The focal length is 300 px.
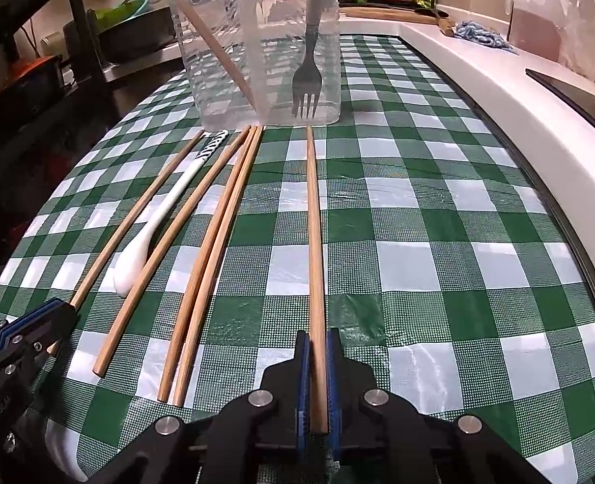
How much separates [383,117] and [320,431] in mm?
267

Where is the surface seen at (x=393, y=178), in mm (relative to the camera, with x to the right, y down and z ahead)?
(66, -44, 198)

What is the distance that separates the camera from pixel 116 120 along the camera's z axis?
2.482 ft

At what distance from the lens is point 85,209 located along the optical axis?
228 mm

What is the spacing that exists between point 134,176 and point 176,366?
0.642ft

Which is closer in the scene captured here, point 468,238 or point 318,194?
point 468,238

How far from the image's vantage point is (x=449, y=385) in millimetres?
104

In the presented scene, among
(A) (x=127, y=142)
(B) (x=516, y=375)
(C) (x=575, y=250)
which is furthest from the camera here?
(A) (x=127, y=142)

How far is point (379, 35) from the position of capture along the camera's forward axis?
58.4 centimetres

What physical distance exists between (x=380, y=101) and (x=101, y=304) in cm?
31.6

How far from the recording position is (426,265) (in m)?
0.147

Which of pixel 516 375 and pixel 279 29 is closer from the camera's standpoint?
pixel 516 375

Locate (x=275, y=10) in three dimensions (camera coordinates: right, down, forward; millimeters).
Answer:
(-21, -187, 190)

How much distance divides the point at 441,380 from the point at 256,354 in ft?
0.268

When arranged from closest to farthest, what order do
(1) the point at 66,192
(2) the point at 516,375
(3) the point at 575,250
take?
(2) the point at 516,375 < (3) the point at 575,250 < (1) the point at 66,192

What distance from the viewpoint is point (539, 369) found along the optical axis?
0.321 feet

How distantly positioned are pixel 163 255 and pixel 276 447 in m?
0.140

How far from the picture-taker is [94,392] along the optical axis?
4.49 inches

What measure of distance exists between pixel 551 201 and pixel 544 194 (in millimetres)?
11

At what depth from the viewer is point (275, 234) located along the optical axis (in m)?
0.174

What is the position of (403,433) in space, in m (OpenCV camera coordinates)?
(0.025, 0.046, 0.060)

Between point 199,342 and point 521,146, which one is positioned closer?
point 199,342

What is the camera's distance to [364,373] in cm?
9.0
